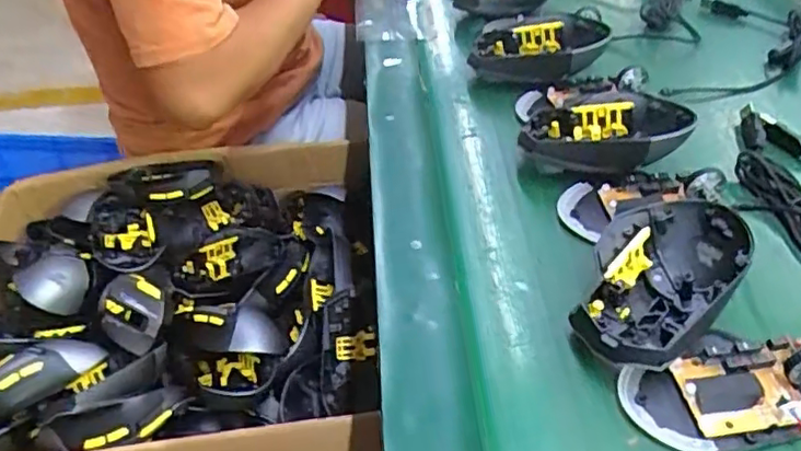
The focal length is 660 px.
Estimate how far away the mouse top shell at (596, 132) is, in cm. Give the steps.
Edges: (519, 131), (692, 131)
Real size ≈ 13.0 cm
Size in pixels = 692 - 519 = 173 px
Distance = focal length × real size / size in pixels = 660 × 13.0 / 173 = 49.6 cm
